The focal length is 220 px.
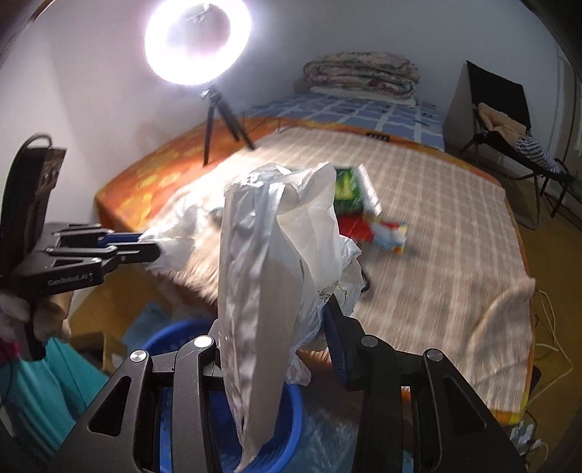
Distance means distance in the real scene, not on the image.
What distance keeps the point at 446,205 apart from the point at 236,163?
44.3 centimetres

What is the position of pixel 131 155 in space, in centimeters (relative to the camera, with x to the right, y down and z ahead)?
(-60.2, -33.6, 67.3)

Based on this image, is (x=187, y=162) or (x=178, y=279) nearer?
(x=178, y=279)

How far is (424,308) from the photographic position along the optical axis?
0.210 m

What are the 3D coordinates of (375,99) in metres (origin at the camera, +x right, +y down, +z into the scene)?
(0.542, -0.858, 1.079)

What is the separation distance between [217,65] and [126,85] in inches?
19.60

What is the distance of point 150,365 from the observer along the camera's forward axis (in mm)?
61

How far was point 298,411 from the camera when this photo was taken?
0.630 ft

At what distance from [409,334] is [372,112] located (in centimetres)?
98.4

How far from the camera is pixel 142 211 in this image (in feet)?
1.364

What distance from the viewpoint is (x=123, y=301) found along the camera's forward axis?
618mm

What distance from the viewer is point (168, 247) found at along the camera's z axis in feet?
0.642

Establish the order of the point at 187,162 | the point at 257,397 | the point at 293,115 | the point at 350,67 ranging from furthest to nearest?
the point at 350,67 → the point at 293,115 → the point at 187,162 → the point at 257,397

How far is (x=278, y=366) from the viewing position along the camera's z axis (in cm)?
6.8

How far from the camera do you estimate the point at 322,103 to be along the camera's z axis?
100.7 centimetres

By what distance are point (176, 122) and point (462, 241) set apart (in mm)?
1040

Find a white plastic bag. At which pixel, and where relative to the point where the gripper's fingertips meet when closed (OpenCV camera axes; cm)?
(276, 262), offset (-0.4, -3.0, -5.9)

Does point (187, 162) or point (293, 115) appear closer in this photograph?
point (187, 162)
